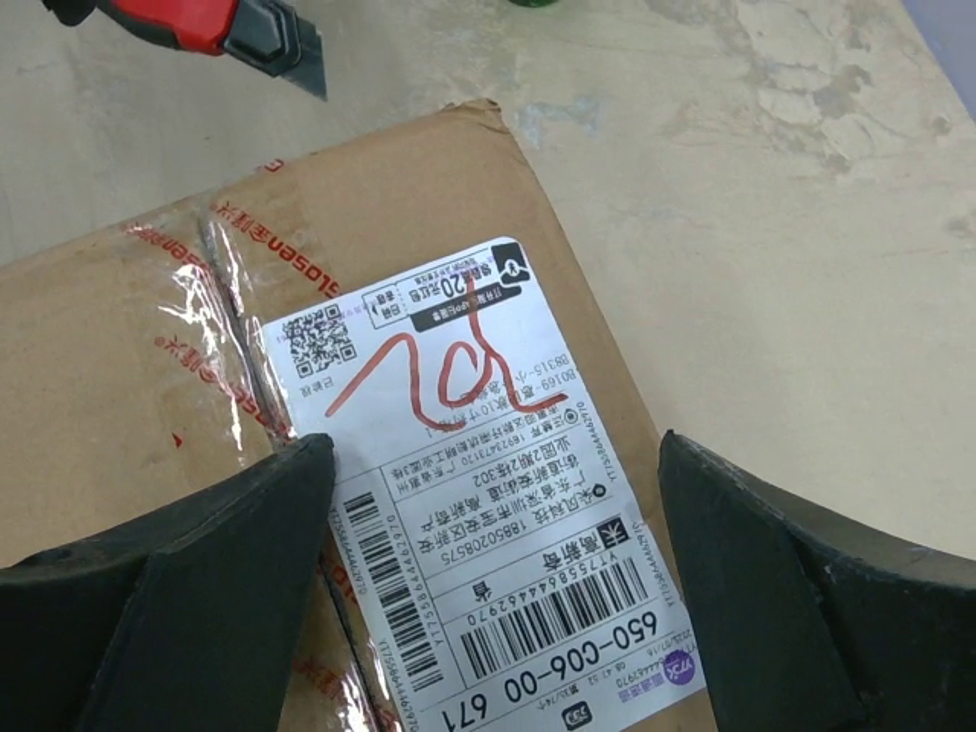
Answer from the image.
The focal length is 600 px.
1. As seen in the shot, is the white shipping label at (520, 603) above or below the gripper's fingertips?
Below.
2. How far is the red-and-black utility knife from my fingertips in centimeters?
Approximately 13.8 cm.
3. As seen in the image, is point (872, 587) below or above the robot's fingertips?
Below.
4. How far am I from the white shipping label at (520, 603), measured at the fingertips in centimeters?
Approximately 4.1 cm.
